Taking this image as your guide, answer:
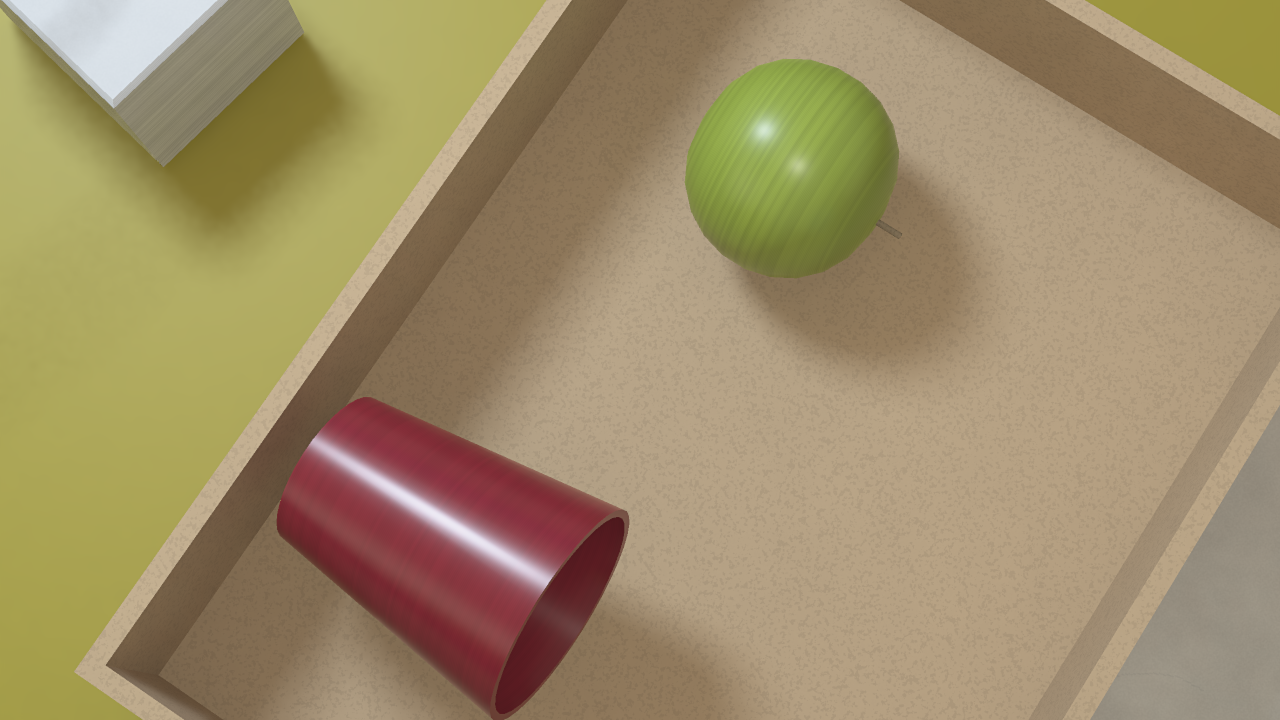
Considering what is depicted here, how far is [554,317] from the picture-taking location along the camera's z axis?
30.64 inches

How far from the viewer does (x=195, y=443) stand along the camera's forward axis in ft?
2.542

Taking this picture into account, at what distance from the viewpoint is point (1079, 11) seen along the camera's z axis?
0.724 metres

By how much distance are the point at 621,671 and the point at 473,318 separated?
14.9cm

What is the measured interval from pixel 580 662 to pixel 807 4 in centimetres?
27.9

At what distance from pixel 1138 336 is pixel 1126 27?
124mm

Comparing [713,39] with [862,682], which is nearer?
[862,682]

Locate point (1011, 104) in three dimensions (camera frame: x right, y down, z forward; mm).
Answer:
(149, -102, 793)

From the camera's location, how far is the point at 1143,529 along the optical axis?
75.8 centimetres

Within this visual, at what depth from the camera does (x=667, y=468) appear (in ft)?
2.511

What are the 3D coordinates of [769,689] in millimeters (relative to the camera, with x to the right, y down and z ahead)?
(49, 125, 748)

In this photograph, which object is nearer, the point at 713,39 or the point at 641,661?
the point at 641,661

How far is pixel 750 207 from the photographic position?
0.713 metres

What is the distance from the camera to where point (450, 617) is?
2.152ft

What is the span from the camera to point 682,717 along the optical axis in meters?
0.746

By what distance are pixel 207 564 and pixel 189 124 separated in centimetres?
18.0

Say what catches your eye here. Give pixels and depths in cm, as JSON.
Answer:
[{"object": "cup", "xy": [453, 547], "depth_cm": 65.7}]
